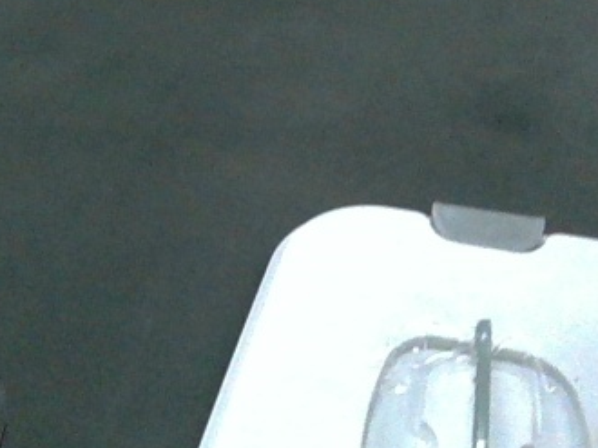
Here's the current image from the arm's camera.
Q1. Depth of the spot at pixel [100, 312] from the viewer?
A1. 40.5 cm

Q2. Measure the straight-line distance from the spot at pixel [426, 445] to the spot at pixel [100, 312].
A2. 19.0 cm

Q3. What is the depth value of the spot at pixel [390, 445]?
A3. 33.7 cm

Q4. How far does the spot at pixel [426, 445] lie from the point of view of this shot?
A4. 33.5 cm

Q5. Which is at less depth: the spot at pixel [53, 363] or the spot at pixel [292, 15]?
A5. The spot at pixel [53, 363]

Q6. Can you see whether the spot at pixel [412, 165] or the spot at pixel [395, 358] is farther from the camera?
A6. The spot at pixel [412, 165]

